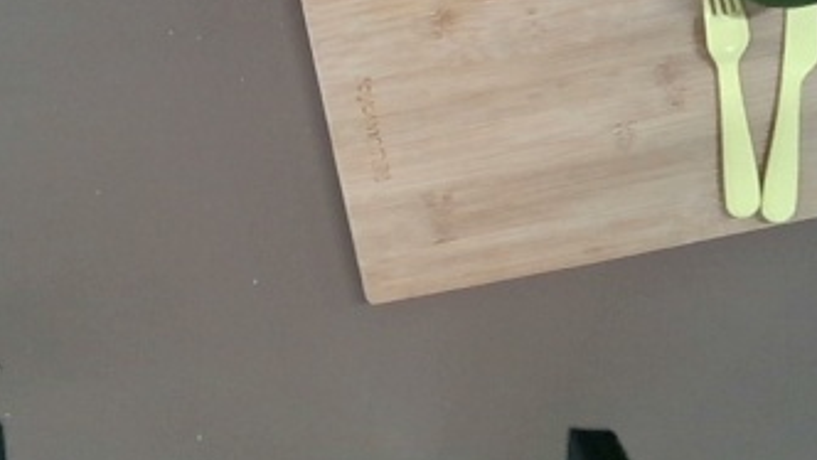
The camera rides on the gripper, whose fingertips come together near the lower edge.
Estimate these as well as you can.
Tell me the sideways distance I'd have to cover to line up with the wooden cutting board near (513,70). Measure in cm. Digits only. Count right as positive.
11.0
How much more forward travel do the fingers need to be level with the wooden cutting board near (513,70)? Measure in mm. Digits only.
429
